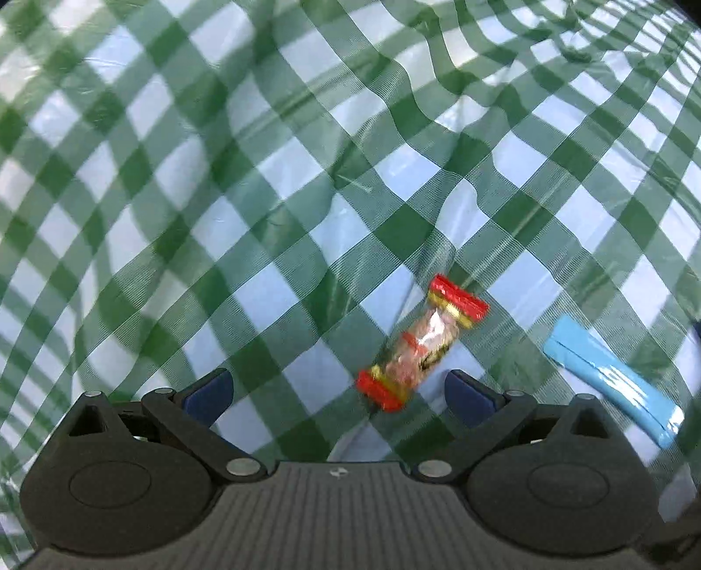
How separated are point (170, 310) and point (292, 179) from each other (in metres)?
0.11

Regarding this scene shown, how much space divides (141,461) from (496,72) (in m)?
0.28

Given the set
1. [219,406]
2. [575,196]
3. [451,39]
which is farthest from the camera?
[451,39]

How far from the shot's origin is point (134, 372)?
0.17 meters

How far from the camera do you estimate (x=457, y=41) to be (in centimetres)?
17.9

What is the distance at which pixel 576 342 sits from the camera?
4.99 inches

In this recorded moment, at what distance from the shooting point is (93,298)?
0.566 feet

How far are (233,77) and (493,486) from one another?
0.648 feet

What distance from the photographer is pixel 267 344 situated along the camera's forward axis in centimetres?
18.1

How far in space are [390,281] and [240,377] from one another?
0.10 meters

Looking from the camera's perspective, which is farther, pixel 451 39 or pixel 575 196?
pixel 451 39

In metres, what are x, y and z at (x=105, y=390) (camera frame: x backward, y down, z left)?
(-0.166, 0.064, 0.155)

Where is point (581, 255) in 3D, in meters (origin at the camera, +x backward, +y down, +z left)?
(-0.136, -0.019, -0.126)

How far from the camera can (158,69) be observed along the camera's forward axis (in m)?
0.13

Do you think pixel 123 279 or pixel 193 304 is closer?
pixel 123 279

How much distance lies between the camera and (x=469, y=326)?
0.482ft

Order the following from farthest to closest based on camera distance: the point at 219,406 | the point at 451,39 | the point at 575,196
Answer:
the point at 451,39 → the point at 575,196 → the point at 219,406

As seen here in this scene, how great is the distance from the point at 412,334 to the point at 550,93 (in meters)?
0.20

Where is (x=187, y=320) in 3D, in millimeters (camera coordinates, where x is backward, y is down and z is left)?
(-189, 17, 97)

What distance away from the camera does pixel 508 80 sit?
17.5 centimetres

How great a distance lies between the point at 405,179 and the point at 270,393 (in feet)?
0.47

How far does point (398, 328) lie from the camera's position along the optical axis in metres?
0.16

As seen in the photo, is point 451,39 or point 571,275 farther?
point 451,39
